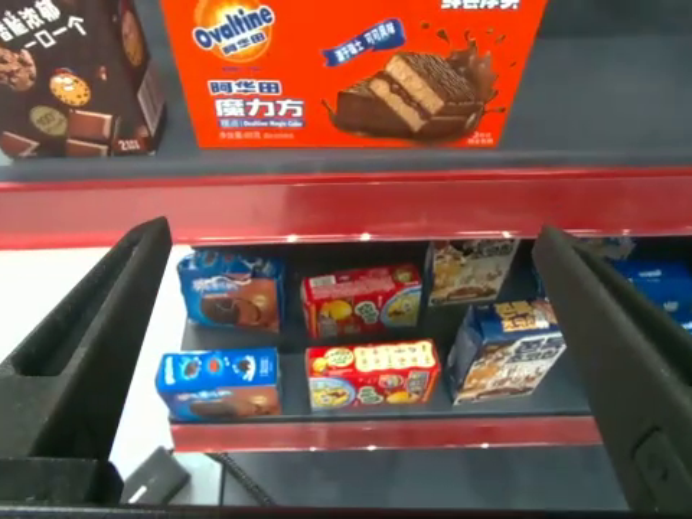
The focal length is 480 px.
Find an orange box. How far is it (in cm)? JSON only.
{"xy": [325, 72], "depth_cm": 21.6}
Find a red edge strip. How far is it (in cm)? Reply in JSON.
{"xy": [526, 431], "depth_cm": 54.2}
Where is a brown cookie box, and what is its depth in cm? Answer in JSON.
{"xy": [43, 58], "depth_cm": 20.0}
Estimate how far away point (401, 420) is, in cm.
53.2
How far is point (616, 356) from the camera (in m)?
0.09
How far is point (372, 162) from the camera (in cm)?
24.2
